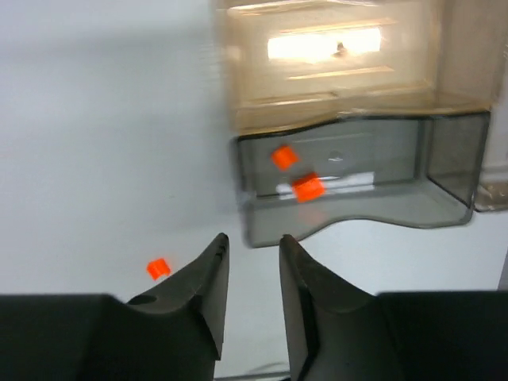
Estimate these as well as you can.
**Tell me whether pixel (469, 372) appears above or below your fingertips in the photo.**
In the photo, pixel (469, 372) is below the fingertips.

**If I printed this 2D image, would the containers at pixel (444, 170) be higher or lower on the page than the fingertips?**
The containers at pixel (444, 170) is higher in the 2D image.

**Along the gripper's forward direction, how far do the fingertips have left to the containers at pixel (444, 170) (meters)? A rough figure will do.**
0.09 meters along the approach axis.

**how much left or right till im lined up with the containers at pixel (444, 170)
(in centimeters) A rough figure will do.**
That's 15 centimeters right.

